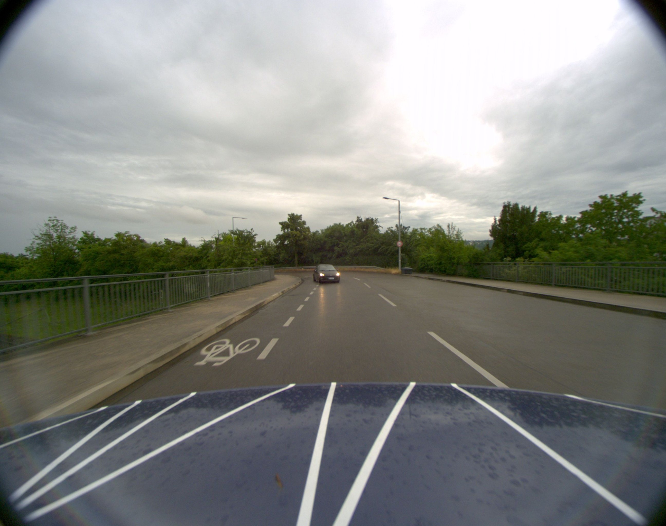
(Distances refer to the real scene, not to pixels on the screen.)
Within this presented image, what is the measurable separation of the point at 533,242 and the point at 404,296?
15.4m

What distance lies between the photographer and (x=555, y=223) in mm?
16075

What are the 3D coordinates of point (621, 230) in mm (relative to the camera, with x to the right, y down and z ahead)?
(21367, -2581, 17379)

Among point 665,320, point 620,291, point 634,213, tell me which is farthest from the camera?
point 634,213

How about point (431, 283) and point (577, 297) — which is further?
point (431, 283)

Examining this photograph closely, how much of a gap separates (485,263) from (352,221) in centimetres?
3665

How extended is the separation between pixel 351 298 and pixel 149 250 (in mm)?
31840

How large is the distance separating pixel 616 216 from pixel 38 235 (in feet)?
228

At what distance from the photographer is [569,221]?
15077mm

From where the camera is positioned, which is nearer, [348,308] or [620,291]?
[348,308]

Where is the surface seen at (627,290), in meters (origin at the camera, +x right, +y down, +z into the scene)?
(12.95, 1.10, 10.34)

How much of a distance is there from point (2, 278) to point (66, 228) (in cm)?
2213

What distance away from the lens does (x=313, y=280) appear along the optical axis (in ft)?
73.2

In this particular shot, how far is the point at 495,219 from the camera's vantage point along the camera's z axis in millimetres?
22286

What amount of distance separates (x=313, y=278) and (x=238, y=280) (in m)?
12.0

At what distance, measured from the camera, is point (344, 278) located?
73.1ft

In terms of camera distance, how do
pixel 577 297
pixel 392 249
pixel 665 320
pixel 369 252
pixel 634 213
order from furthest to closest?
pixel 369 252, pixel 392 249, pixel 634 213, pixel 577 297, pixel 665 320

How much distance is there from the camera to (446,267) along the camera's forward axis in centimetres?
2219

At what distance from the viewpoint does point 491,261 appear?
16.6m

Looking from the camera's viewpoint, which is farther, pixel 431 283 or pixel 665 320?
pixel 431 283

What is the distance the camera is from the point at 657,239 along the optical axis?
14053 mm

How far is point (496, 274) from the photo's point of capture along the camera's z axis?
16047mm

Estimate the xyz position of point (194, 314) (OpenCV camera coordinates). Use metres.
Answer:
(-4.40, 1.52, 7.34)
